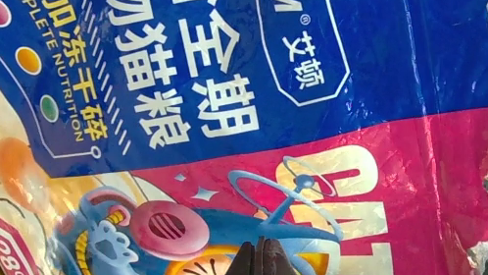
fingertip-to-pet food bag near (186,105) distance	5.5cm.
